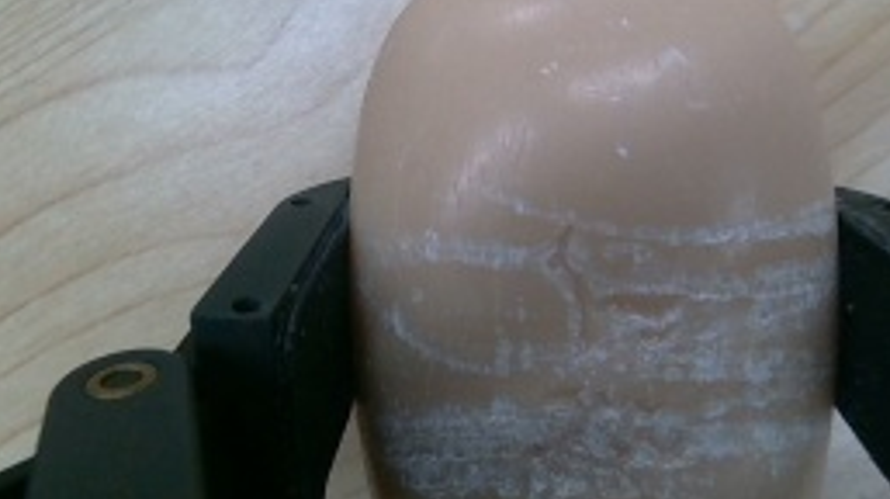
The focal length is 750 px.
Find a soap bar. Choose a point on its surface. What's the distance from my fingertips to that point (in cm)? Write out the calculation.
Where the fingertips would meet: pixel (576, 239), depth ≈ 11.2 cm
Soap bar: pixel (593, 199), depth ≈ 6.7 cm
Ahead = object depth − fingertip depth = 6.7 − 11.2 = -4.5 cm
Right of the fingertips ≈ -0.2 cm
Down from the fingertips ≈ -0.4 cm
Straight-line distance = √(ahead² + right² + down²) = √((-4.5)² + (-0.2)² + (-0.4)²) = 4.5 cm
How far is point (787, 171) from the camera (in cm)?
7.2
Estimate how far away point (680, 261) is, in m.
0.068
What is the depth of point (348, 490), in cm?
12.0
